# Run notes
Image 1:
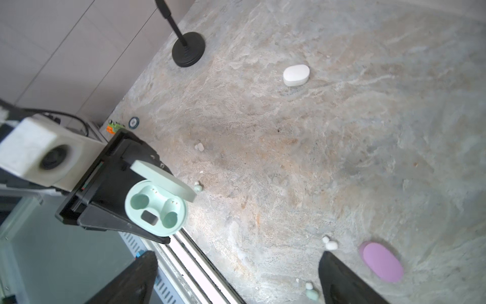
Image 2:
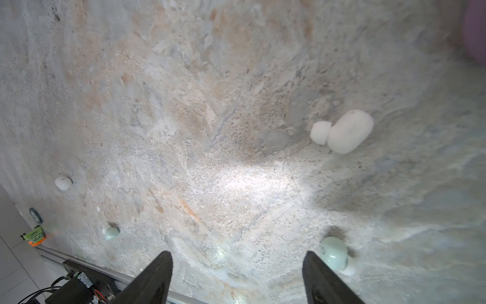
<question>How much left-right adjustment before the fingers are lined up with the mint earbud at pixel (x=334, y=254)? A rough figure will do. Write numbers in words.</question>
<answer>right by seven centimetres</answer>
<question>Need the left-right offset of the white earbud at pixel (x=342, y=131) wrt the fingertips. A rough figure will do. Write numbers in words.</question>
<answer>right by five centimetres</answer>
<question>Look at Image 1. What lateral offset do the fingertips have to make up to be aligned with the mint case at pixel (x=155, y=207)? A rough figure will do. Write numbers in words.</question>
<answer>left by eight centimetres</answer>
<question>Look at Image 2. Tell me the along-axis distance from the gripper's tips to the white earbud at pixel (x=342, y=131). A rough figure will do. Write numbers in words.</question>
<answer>two centimetres</answer>
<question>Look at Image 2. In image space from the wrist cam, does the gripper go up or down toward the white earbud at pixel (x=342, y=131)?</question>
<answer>up</answer>
